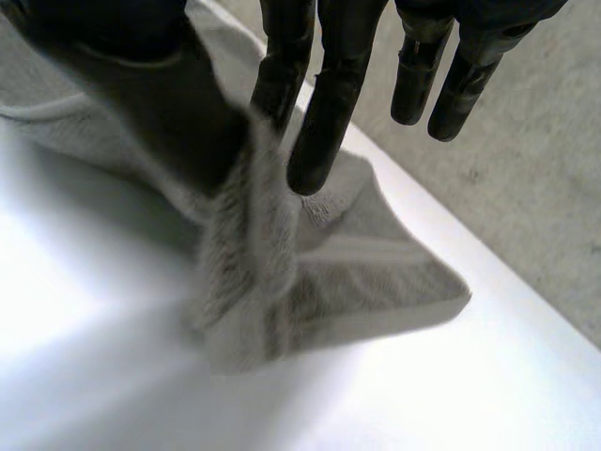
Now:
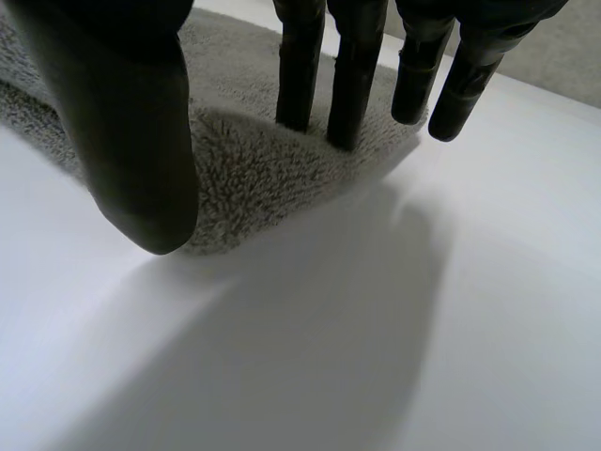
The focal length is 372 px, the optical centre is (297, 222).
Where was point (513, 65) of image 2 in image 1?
[472, 218]
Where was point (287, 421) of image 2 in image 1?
out of view
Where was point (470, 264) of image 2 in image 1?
[301, 402]
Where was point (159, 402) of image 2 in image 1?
out of view
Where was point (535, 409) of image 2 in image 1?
out of view
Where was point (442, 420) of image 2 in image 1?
out of view
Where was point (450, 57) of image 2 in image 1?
[421, 189]
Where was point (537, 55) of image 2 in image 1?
[494, 219]
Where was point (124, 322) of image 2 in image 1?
out of view
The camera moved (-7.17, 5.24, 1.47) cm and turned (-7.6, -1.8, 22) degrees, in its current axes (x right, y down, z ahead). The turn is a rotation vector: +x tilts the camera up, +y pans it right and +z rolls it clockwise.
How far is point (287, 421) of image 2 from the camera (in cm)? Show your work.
Match in image 1: out of view, so can't triangulate
Depth by eye ≈ 17.9 cm
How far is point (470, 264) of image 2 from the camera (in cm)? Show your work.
Match in image 1: (301, 402)
Lens distortion: small
With the camera's turn undone = (301, 402) rotated by (7.6, 1.8, -22) degrees = (367, 330)
Shift in x = 367 − 470 = -103 px
Pixels from centre = 367 − 297 = 70 px
Depth = (focal length × move right − pixels from centre × move ahead) ÷ shift = (372 × (-7.17) − 70 × 1.47) ÷ (-103) = (-2667.24 − 102.9) ÷ (-103) = -2770.14 ÷ (-103) = 26.9 cm
